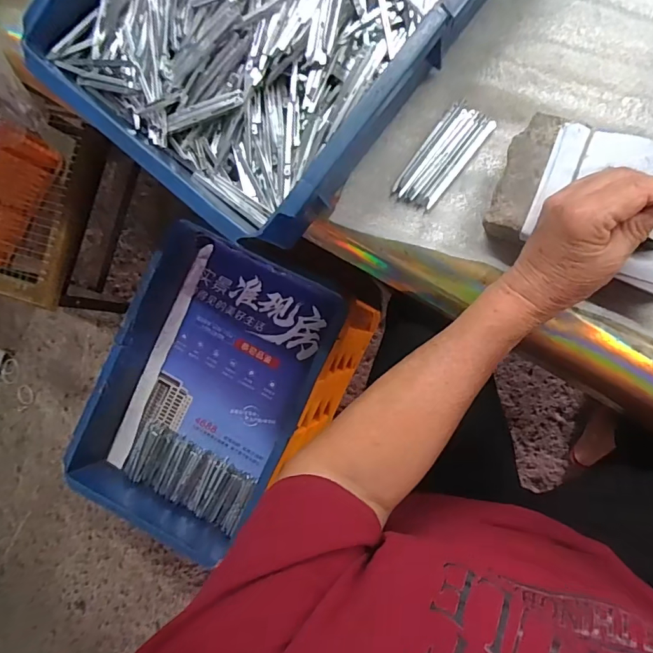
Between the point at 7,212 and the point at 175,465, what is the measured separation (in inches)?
26.75

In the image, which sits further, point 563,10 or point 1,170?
point 1,170

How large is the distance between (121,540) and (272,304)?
0.66 m

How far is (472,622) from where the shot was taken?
211 millimetres

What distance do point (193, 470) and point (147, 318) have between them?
232 millimetres

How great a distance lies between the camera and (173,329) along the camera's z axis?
2.380 ft

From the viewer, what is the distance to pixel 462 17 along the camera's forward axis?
387 millimetres

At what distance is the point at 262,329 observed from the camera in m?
0.70

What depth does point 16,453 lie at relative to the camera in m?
1.03

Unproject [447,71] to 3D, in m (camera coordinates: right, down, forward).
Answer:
(0.104, -0.213, 0.382)

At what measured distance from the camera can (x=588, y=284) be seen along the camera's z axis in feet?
0.91

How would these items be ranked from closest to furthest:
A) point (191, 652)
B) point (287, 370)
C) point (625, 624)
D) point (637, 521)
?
point (191, 652), point (625, 624), point (637, 521), point (287, 370)

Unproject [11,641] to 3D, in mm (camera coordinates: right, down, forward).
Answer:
(-665, 677, 1018)

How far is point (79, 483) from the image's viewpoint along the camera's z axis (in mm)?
672

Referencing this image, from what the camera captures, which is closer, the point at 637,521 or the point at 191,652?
the point at 191,652

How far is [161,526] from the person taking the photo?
675 millimetres

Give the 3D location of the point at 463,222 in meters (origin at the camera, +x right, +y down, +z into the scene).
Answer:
(0.117, -0.086, 0.375)

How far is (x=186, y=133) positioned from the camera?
0.41 metres

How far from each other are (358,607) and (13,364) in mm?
1111

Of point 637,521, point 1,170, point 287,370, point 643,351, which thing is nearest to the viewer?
point 643,351

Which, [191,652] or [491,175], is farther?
[491,175]

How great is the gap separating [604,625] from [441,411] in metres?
0.15

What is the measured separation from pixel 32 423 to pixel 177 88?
2.990 feet
